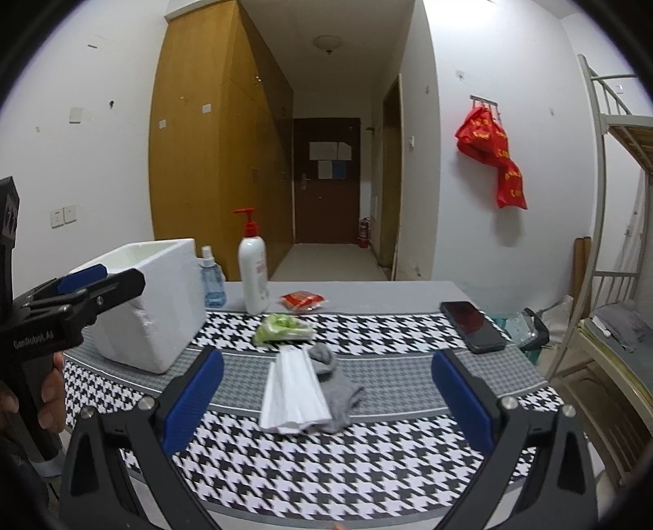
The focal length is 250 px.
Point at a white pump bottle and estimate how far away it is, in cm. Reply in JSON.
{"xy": [253, 273], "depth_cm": 44.0}
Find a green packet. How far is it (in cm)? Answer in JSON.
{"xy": [284, 326], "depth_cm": 37.9}
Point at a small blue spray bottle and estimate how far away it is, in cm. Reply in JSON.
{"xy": [212, 281], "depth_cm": 48.6}
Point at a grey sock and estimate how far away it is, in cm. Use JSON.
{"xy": [337, 387], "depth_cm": 29.6}
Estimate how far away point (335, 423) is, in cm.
23.7
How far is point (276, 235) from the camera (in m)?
2.894
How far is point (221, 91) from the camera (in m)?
1.132
